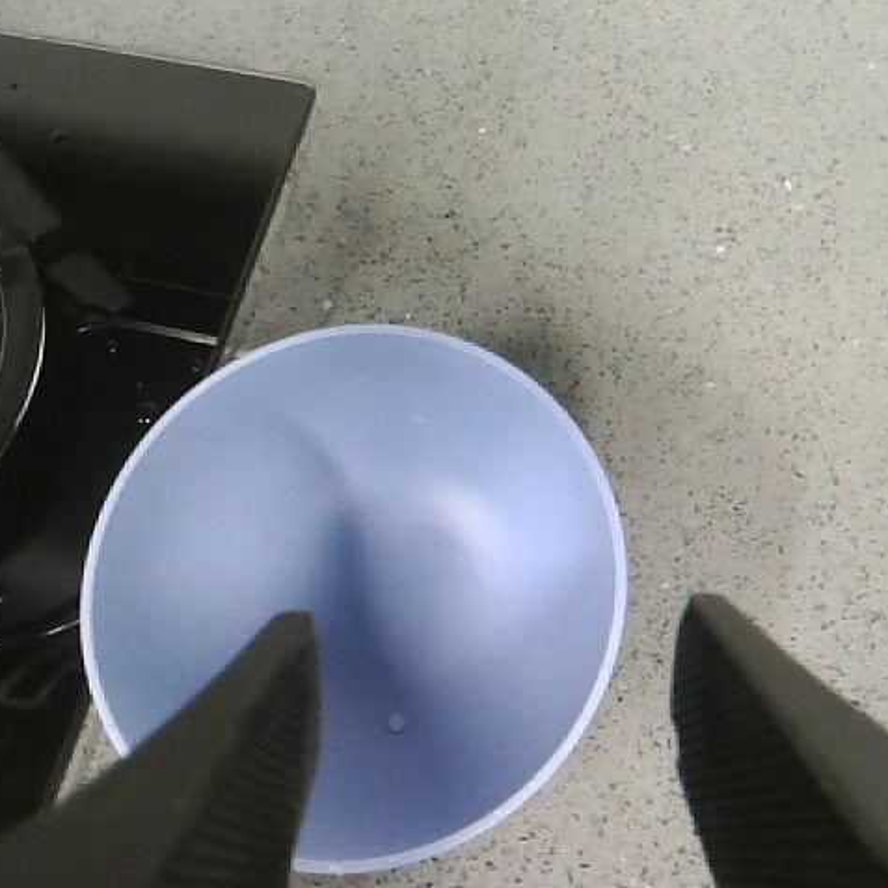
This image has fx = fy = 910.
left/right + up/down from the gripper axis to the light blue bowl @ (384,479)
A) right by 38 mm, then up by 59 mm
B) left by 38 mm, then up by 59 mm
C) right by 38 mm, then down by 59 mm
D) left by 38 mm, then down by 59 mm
D) left by 38 mm, then down by 59 mm

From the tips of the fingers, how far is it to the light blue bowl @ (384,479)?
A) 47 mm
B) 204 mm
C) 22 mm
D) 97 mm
B) 204 mm

